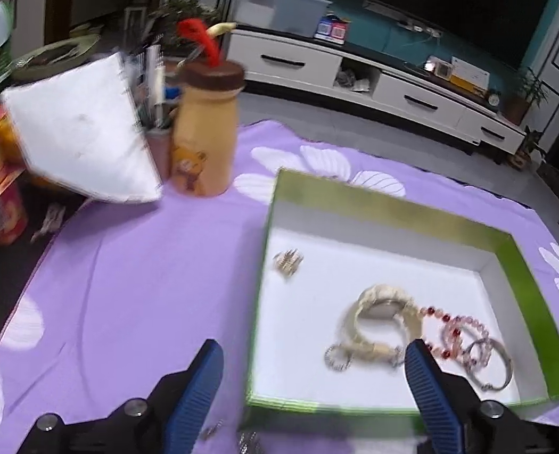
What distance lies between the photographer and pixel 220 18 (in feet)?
5.192

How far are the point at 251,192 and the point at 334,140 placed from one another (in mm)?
1265

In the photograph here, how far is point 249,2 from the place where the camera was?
139.8cm

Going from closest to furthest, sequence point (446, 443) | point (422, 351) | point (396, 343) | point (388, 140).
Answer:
point (446, 443) < point (422, 351) < point (396, 343) < point (388, 140)

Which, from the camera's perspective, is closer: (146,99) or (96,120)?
(96,120)

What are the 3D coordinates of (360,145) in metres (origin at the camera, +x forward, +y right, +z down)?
(1.579, 0.400, -0.416)

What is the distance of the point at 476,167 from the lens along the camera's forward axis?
1.831m

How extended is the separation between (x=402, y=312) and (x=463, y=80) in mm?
2213

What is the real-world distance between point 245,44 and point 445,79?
130.0 centimetres

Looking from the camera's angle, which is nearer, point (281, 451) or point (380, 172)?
point (281, 451)

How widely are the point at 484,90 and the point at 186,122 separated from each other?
2340 mm

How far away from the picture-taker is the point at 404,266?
0.334m

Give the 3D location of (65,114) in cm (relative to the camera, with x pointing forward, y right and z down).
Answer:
(28.4, -23.3, -12.6)

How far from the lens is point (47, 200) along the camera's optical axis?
299 millimetres

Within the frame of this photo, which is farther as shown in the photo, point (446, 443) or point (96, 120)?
point (96, 120)

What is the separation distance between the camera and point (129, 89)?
321 millimetres

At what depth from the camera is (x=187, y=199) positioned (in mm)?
342

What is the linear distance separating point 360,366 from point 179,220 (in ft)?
0.713

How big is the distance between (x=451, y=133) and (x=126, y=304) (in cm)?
213.0

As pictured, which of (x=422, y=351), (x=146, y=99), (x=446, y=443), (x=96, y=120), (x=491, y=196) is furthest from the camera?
(x=491, y=196)

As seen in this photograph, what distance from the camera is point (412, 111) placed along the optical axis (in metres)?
1.772

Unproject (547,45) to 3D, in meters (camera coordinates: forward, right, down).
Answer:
(1.520, 1.904, -1.438)

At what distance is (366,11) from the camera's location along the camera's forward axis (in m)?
1.642
